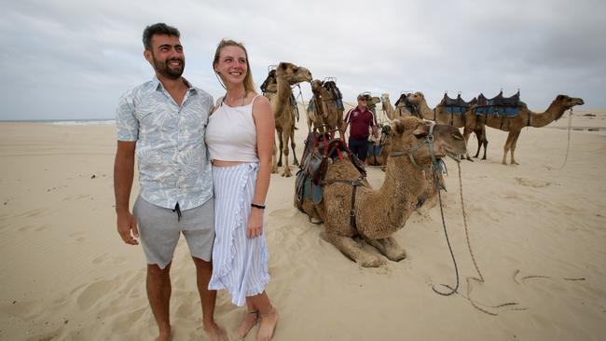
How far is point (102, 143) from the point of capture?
45.2 ft

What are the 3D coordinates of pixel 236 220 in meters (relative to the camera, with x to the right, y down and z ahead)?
(-0.49, 0.37, 1.88)

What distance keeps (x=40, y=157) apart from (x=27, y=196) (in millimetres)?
5134

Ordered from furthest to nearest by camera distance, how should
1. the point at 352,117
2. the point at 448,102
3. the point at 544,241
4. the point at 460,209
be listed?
the point at 448,102 > the point at 352,117 > the point at 460,209 > the point at 544,241

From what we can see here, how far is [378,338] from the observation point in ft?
7.47

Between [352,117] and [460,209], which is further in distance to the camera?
[352,117]

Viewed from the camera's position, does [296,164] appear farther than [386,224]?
Yes

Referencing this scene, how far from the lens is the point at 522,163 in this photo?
963 centimetres

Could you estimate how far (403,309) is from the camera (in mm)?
2559

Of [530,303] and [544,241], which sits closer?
[530,303]

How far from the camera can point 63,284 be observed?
311 centimetres

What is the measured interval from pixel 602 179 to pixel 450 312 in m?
8.43

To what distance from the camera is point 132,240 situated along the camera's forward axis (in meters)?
1.92

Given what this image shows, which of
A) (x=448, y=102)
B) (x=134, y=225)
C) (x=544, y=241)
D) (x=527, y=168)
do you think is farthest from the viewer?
(x=448, y=102)

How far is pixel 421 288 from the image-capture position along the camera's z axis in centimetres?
284

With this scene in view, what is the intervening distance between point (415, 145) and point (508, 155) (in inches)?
479

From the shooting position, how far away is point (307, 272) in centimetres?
314

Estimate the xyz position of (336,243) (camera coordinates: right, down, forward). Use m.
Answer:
(0.44, 0.98, 3.42)

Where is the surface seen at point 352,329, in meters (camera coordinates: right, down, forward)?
(0.46, 1.47, 2.37)

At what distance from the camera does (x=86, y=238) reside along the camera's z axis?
4.19 meters

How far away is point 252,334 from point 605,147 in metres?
16.9

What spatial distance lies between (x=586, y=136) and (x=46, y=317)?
72.4ft

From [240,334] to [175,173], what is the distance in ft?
5.25
